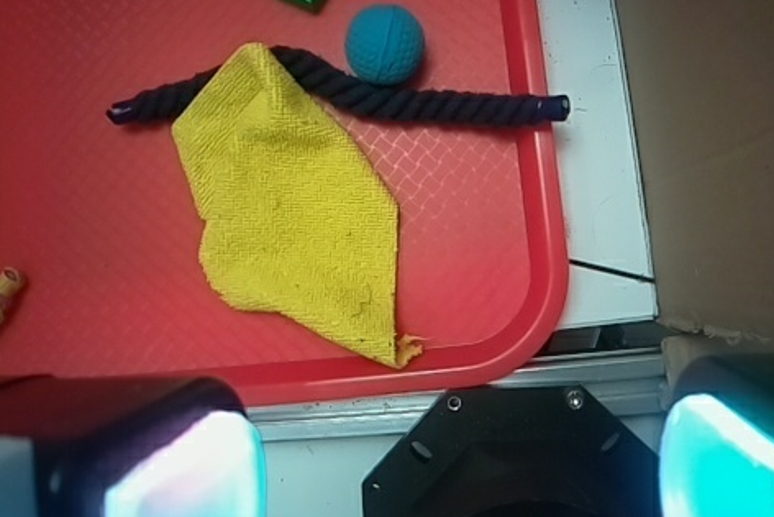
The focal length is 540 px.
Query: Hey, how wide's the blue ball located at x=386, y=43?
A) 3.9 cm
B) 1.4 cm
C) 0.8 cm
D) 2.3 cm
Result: A)
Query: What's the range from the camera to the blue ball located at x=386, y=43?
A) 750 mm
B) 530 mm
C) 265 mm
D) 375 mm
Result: C)
